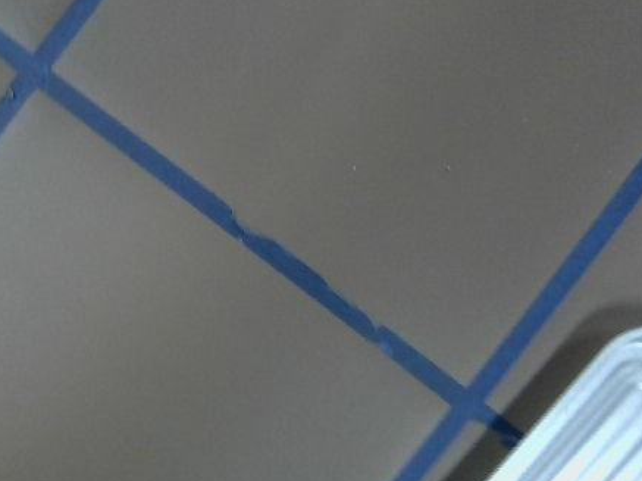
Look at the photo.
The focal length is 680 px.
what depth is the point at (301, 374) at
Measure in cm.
I'd estimate 29.9 centimetres.
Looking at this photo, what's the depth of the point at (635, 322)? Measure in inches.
Somewhere near 12.0 inches.
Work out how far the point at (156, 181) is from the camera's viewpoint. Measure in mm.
That's 299 millimetres.
